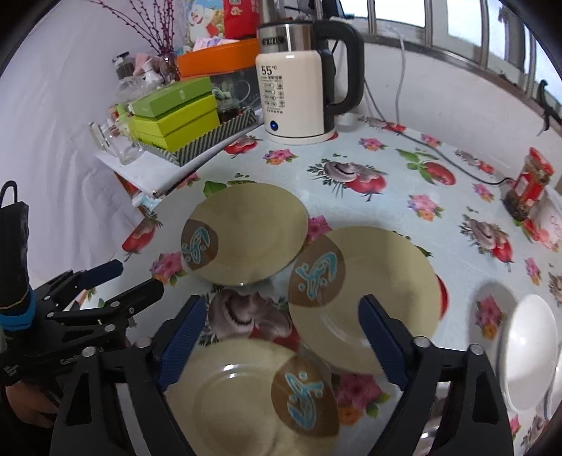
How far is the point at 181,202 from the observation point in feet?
1.013

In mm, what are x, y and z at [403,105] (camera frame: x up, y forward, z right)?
(331, 398, 306)

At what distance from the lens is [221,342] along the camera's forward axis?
169 mm

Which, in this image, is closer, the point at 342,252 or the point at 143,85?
the point at 342,252

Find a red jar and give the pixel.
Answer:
(530, 182)

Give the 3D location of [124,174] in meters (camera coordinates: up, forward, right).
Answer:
(0.167, 0.440, -0.411)

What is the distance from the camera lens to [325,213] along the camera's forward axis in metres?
0.263

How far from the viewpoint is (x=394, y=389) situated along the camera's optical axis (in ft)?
0.443

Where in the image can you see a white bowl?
(530, 351)

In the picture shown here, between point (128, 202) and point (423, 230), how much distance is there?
1190mm

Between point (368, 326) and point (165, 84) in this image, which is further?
point (165, 84)

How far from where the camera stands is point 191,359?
0.530 feet

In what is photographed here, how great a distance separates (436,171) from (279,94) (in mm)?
305

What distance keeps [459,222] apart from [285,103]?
1.086ft

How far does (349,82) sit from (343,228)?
23.8 cm

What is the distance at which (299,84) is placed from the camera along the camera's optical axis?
28.3cm

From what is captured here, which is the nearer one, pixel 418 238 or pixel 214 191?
pixel 418 238

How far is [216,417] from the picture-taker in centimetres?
13.5

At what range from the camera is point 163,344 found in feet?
0.225
